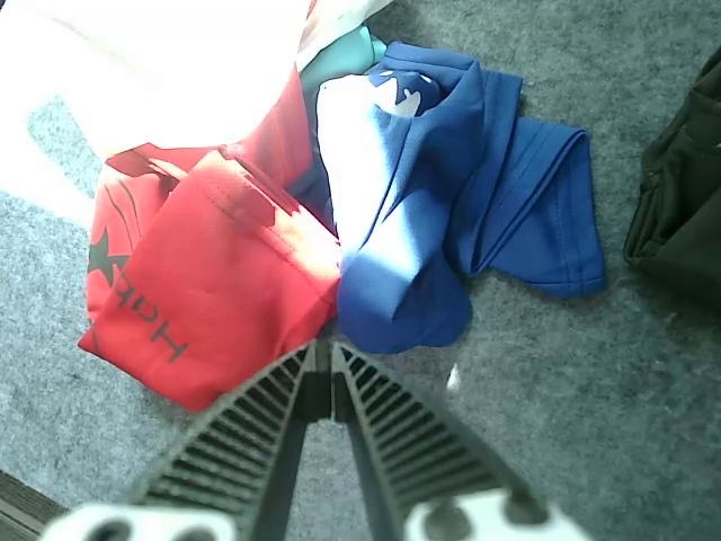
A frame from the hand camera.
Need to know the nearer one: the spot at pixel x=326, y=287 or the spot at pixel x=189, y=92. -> The nearer one is the spot at pixel x=189, y=92.
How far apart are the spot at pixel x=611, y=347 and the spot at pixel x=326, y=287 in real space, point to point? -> About 15.1 cm, straight-line.
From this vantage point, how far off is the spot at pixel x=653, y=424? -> 25.8 cm, roughly.
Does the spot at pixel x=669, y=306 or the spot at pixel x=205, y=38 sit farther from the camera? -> The spot at pixel x=669, y=306 is deeper.
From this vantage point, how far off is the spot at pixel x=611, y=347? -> I'd estimate 26.5 cm.
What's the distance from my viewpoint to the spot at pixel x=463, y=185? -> Its depth is about 26.4 cm.
